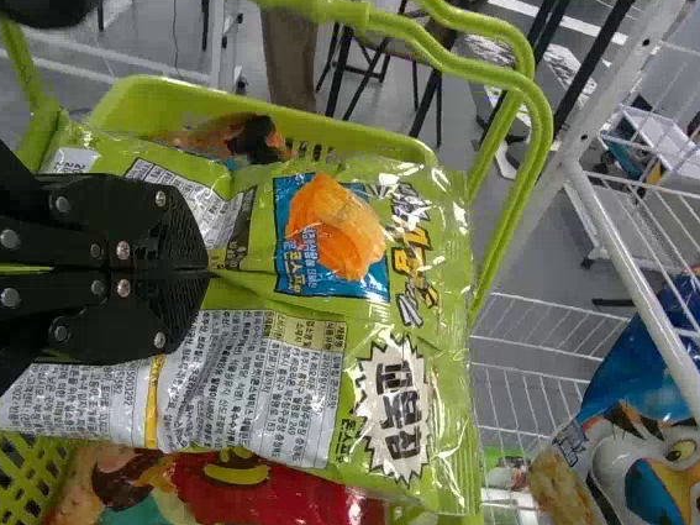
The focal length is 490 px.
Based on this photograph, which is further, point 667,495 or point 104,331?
point 667,495

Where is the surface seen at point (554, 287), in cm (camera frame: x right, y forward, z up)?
(77.7, 180.9, -9.4)

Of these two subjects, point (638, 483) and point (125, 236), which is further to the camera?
point (638, 483)

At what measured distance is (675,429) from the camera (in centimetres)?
36.7

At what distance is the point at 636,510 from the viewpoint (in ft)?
1.206

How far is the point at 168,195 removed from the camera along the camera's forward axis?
0.151 m

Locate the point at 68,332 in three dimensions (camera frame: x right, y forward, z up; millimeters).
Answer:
(-65, 114, -16)

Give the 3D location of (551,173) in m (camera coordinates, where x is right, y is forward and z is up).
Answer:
(0.167, 0.397, 0.074)

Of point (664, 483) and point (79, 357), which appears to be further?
point (664, 483)

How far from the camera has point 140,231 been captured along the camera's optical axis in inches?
5.54

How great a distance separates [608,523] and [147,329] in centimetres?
41.3

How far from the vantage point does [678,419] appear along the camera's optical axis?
1.205 feet

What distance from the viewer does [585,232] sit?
2.076 m

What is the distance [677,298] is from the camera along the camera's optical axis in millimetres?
376

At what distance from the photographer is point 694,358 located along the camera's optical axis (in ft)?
1.178

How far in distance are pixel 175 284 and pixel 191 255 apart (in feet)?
0.041

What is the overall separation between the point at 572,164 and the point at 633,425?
0.734 ft

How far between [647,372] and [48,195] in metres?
0.440

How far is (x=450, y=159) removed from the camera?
2277 millimetres

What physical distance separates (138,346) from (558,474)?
42.4cm

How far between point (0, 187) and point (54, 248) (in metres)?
0.016
